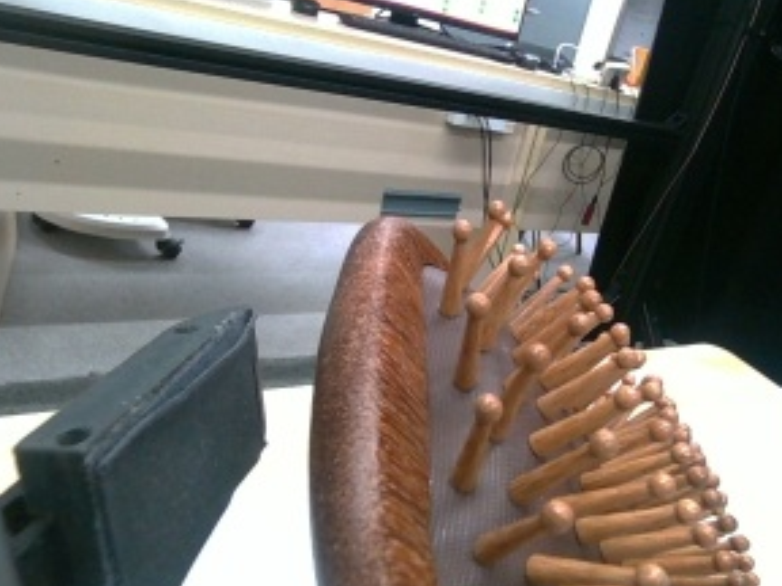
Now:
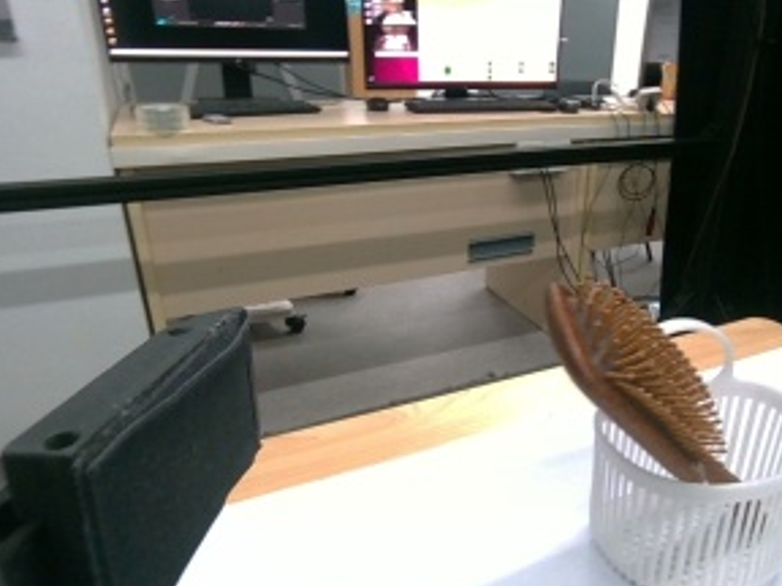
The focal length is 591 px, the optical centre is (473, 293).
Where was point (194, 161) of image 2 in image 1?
[30, 5]
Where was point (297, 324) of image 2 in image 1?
[169, 249]
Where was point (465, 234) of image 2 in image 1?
[381, 182]
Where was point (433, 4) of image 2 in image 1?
out of view
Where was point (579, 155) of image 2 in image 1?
[530, 112]
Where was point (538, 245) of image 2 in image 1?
[463, 211]
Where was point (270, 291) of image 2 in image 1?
[125, 201]
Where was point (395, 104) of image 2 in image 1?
[327, 13]
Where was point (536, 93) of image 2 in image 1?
[493, 41]
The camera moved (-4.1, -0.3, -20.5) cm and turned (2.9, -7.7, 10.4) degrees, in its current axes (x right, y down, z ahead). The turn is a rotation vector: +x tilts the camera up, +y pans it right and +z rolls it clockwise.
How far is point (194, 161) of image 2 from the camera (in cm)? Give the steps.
Match in image 1: (30, 5)
Lens distortion: small
Corrected for the turn = (30, 5) rotated by (-2.9, 7.7, -10.4) degrees = (114, 132)
Parallax in x = 114 - 194 = -80 px
Pixels from centre = 114 - 473 = -359 px
Depth = (focal length · move right - pixels from centre · move ahead) / parallax = (591 · (-4.1) - (-359) · (-20.5)) / (-80) = (-2423.1 - 7359.5) / (-80) = -9782.6 / (-80) = 122.3 cm
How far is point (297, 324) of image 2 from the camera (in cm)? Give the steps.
Match in image 1: (169, 249)
Lens distortion: small
Corrected for the turn = (169, 249) rotated by (-2.9, 7.7, -10.4) degrees = (263, 326)
Parallax in x = 263 - 297 = -34 px
Pixels from centre = 263 - 473 = -210 px
Depth = (focal length · move right - pixels from centre · move ahead) / parallax = (591 · (-4.1) - (-210) · (-20.5)) / (-34) = (-2423.1 - 4305) / (-34) = -6728.1 / (-34) = 197.9 cm
